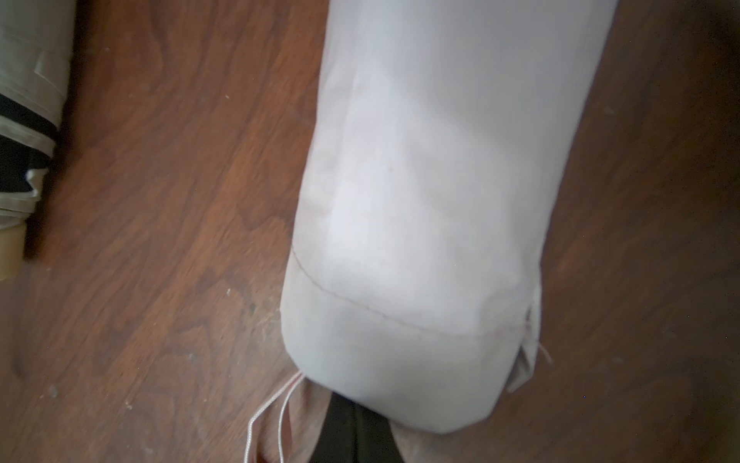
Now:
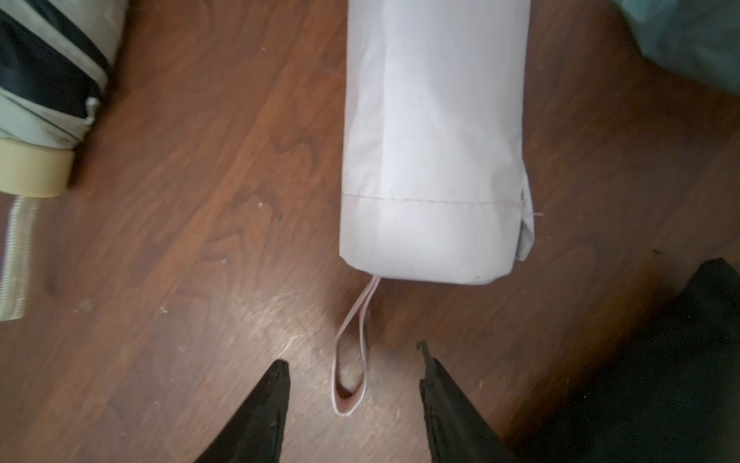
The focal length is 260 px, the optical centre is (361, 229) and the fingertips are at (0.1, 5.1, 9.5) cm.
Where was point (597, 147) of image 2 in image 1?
[703, 231]
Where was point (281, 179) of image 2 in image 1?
[252, 262]
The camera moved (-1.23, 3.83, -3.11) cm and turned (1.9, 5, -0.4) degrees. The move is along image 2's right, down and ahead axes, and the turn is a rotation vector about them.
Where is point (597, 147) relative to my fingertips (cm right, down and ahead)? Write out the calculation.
In image 1: (703, 231)
Lens distortion: small
Without the rotation = (703, 231) rotated by (-1.9, -5, 0.4) degrees = (648, 241)
Disparity in y = 241 − 147 = 94 px
Pixels from centre = 241 − 229 = 12 px
Depth = (focal length × move down − pixels from centre × move ahead) / disparity = (260 × 3.83 − 12 × (-3.11)) / 94 = (995.8 − (-37.32)) / 94 = 1033.12 / 94 = 11.0 cm
Right of the camera ≈ 10.1 cm
Down from the camera ≈ -3.3 cm
From the fingertips = (right, down, depth) − fingertips = (10.1, -3.3, 11.0) − (0.1, 5.1, 9.5) = (10.0, -8.4, 1.5) cm
Between the fingers? no
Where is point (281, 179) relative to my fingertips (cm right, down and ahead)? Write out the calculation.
In image 1: (252, 262)
Lens distortion: small
Without the rotation = (252, 262) rotated by (-1.9, -5, 0.4) degrees = (223, 272)
Disparity in y = 272 − 179 = 93 px
Pixels from centre = 272 − 229 = 43 px
Depth = (focal length × move down − pixels from centre × move ahead) / disparity = (260 × 3.83 − 43 × (-3.11)) / 93 = (995.8 − (-133.73)) / 93 = 1129.53 / 93 = 12.1 cm
Right of the camera ≈ -3.8 cm
Down from the camera ≈ -2.2 cm
From the fingertips = (right, down, depth) − fingertips = (-3.8, -2.2, 12.1) − (0.1, 5.1, 9.5) = (-3.9, -7.3, 2.6) cm
Between the fingers? no
